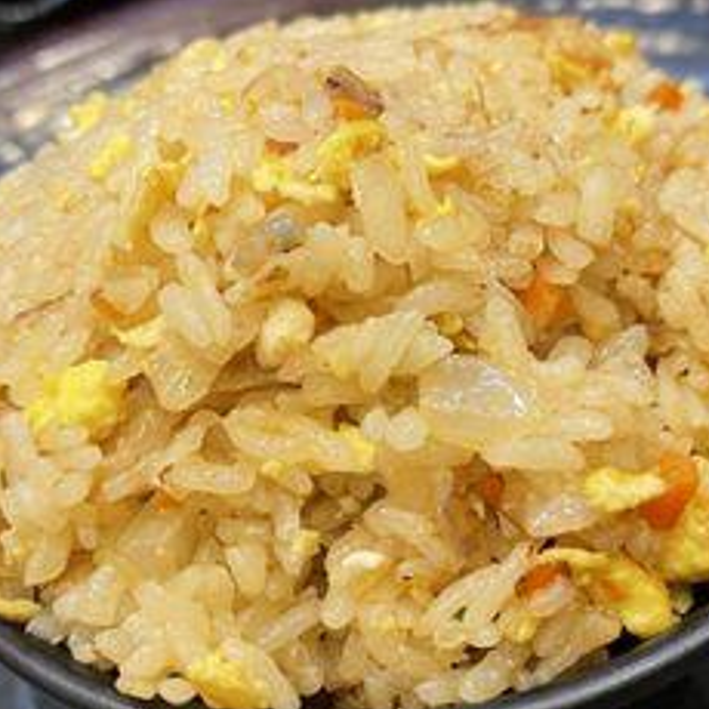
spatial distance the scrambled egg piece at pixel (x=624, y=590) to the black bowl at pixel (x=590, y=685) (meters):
0.013
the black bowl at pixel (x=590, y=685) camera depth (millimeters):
247
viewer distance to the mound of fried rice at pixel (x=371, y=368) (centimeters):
25.6
